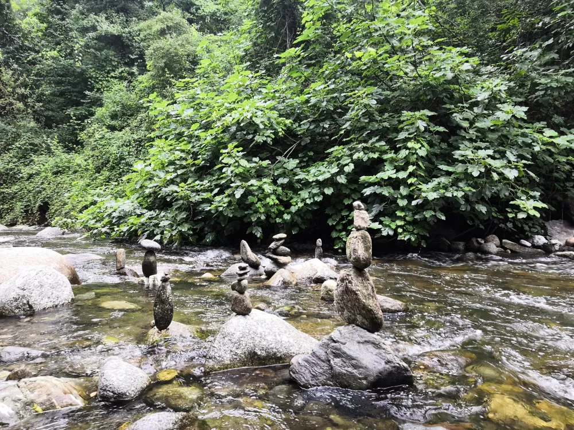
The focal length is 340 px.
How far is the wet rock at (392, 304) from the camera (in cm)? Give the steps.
Endpoints: (377, 300), (409, 309)
True size ≈ 37.4 cm
Size in the image = √((409 - 377)² + (309 - 300)²) = 33 px
Depth = focal length · true size / size in the image = 340 · 37.4 / 33 = 385.3 cm
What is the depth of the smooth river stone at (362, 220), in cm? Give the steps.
Endpoints: (361, 210), (361, 229)
True size ≈ 16.6 cm
Size in the image = 229 - 210 = 19 px
Depth = focal length · true size / size in the image = 340 · 16.6 / 19 = 297.1 cm
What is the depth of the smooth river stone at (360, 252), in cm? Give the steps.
Endpoints: (360, 229), (360, 269)
True size ≈ 33.4 cm
Size in the image = 269 - 229 = 40 px
Depth = focal length · true size / size in the image = 340 · 33.4 / 40 = 283.9 cm
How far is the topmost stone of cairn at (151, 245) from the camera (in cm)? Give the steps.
Endpoints: (139, 243), (161, 247)
True size ≈ 29.2 cm
Size in the image = √((161 - 139)² + (247 - 243)²) = 22 px
Depth = focal length · true size / size in the image = 340 · 29.2 / 22 = 451.3 cm
